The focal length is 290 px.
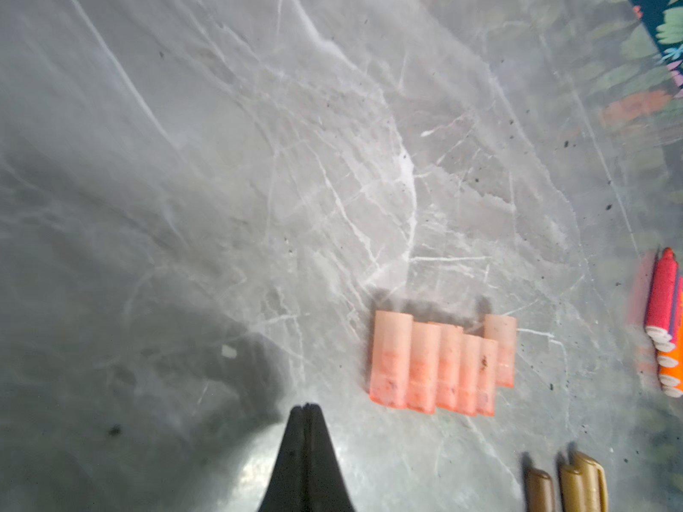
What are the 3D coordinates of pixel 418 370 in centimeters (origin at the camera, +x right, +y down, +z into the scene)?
(3.2, 4.7, 12.8)

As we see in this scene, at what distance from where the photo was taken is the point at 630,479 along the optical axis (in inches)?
11.87

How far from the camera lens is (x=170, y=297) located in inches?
3.25

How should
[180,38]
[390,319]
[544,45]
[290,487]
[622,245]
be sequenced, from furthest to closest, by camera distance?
[622,245] → [544,45] → [390,319] → [180,38] → [290,487]

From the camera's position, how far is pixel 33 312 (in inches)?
2.53

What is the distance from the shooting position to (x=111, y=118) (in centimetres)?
7.6

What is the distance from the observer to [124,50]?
0.079m

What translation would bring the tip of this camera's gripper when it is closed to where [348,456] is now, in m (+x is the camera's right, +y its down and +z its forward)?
(0.013, 0.026, 0.023)

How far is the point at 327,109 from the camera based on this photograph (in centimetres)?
12.1

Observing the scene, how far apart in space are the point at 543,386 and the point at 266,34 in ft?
0.847

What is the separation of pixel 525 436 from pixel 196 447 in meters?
0.204

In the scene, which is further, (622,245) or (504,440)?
(622,245)

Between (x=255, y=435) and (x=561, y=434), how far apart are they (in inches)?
9.40

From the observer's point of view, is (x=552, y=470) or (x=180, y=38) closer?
(x=180, y=38)

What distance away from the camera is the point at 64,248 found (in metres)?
0.068

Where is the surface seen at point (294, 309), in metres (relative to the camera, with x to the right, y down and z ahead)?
(-0.018, 0.019, 0.106)

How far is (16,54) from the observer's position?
6.5cm

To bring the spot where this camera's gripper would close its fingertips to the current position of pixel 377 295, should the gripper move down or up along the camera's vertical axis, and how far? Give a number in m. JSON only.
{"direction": "up", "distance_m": 0.034}

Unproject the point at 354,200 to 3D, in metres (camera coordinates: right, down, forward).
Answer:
(0.005, -0.023, 0.126)

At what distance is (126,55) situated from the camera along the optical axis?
0.079 metres

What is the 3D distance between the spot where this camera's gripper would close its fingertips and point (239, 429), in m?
0.025

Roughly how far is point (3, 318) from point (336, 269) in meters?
0.099

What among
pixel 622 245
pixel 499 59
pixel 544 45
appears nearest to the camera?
pixel 499 59

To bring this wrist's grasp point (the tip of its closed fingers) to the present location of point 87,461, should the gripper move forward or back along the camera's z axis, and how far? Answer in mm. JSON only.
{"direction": "back", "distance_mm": 25}

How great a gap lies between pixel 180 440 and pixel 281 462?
37mm

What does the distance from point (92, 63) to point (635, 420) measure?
48.1 centimetres

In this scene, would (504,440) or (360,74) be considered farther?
(504,440)
